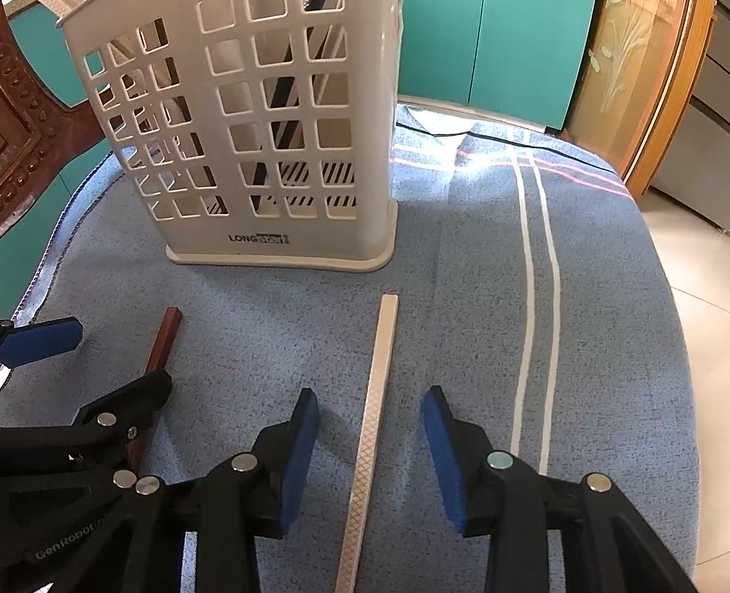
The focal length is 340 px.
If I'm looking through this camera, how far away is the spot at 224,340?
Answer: About 0.140 m.
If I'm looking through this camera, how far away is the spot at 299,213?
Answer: About 0.148 m.
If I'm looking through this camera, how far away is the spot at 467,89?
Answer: About 1.161 m.
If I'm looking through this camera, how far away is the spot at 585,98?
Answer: About 0.930 m.
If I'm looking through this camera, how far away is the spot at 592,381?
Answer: About 0.119 m.
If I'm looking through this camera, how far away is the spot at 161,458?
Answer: About 0.108 m.
